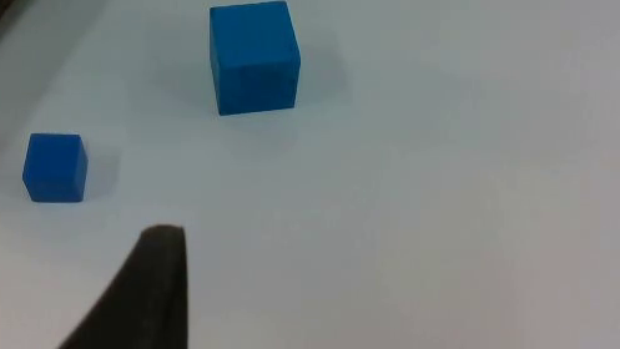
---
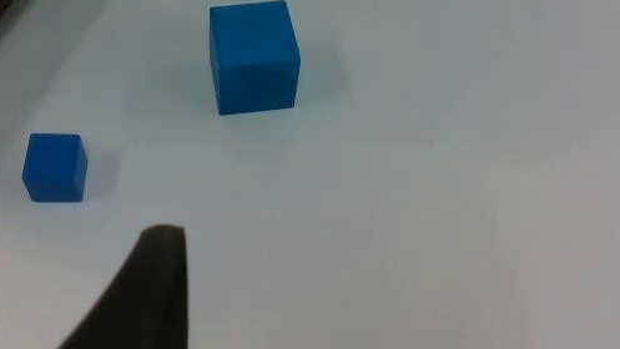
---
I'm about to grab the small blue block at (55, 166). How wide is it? 3.6 cm
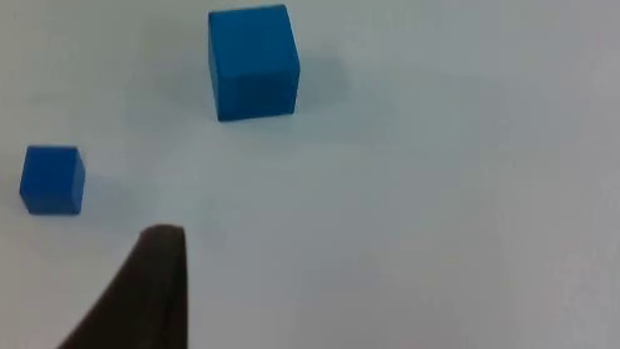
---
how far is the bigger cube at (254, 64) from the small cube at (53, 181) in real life 13.1 cm
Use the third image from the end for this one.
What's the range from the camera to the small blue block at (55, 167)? 42.4 cm
